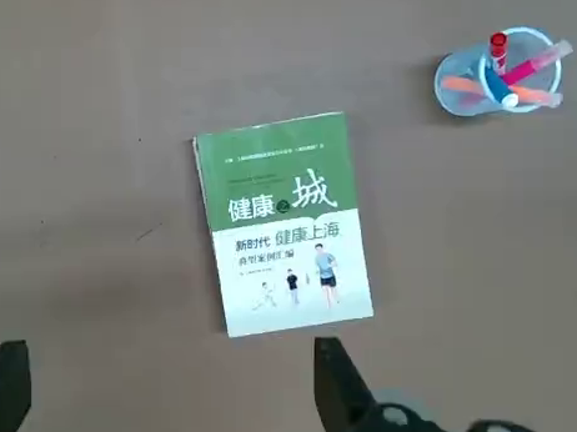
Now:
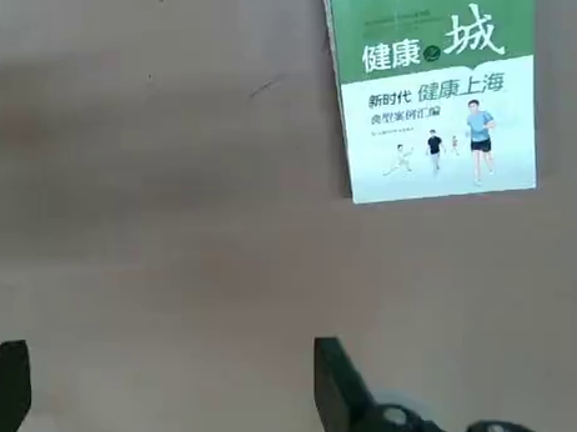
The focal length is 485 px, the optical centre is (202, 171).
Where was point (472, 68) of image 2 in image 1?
[315, 218]
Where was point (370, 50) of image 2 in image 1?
[234, 203]
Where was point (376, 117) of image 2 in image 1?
[243, 260]
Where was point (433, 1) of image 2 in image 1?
[280, 166]
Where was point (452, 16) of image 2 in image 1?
[295, 178]
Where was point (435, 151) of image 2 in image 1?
[293, 287]
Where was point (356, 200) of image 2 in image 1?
[231, 334]
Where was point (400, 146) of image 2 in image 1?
[264, 284]
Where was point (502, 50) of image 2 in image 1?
[335, 204]
